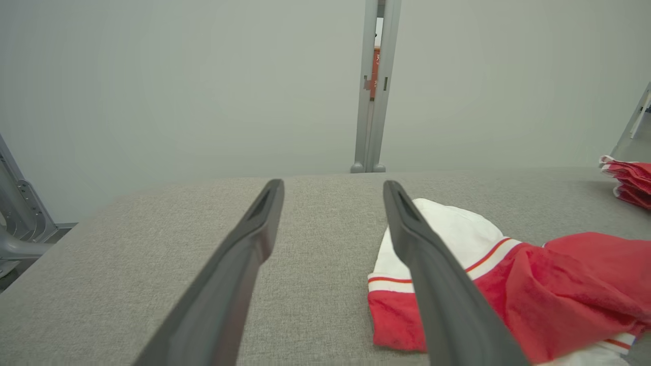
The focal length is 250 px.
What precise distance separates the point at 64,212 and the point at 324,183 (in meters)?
0.897

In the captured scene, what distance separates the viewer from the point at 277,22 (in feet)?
1.925

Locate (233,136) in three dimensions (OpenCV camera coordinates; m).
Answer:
(-0.262, -0.108, 0.705)

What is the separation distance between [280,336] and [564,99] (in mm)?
1006

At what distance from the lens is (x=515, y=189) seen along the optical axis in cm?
41.1

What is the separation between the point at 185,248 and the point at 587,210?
0.560 metres

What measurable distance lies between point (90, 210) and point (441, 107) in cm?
112.0

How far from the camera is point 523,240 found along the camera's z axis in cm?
29.5

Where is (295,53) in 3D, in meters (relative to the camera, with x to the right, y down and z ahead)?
(-0.076, -0.305, 0.622)

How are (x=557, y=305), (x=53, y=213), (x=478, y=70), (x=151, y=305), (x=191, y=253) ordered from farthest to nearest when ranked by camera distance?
1. (x=53, y=213)
2. (x=478, y=70)
3. (x=191, y=253)
4. (x=151, y=305)
5. (x=557, y=305)

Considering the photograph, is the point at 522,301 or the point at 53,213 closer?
the point at 522,301

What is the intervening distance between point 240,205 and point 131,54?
0.532 metres

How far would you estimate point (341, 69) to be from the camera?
65.1 cm

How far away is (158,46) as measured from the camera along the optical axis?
58.1cm

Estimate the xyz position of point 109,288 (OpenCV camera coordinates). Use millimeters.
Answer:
(-215, 113, 236)

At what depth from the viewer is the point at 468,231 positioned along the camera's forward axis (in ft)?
0.860

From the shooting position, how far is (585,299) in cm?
16.9

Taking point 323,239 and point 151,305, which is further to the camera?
point 323,239

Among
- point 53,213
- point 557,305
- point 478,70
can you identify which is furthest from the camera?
point 53,213

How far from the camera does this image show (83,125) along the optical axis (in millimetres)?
641

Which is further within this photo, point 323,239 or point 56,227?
point 56,227

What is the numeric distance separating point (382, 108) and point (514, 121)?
425 millimetres

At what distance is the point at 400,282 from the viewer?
0.221 metres
